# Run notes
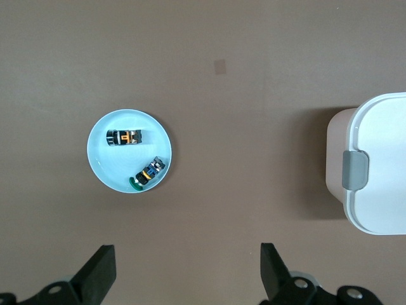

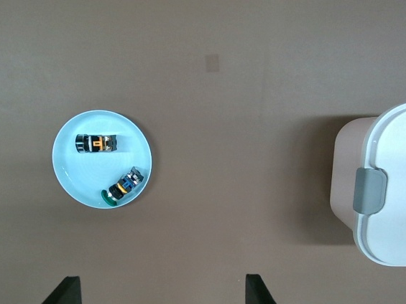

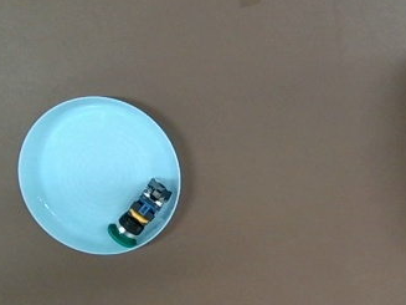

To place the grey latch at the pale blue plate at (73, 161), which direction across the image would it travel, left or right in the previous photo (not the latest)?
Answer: left
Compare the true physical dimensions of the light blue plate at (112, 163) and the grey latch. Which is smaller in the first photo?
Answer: grey latch
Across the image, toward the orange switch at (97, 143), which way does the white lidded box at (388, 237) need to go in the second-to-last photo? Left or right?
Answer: left
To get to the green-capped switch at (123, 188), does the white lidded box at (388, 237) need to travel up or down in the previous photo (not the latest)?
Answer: up
